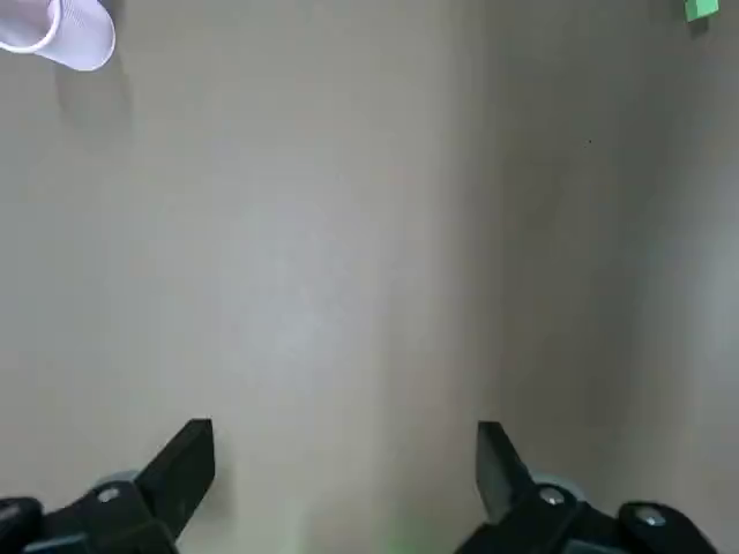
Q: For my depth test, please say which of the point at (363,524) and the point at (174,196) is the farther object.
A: The point at (363,524).
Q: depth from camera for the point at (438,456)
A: 24.8 inches.
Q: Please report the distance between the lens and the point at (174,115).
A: 21.3 inches.
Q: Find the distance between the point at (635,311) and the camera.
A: 22.4 inches.
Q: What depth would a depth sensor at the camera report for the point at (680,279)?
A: 21.9 inches.
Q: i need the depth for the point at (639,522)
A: 3.4 inches.
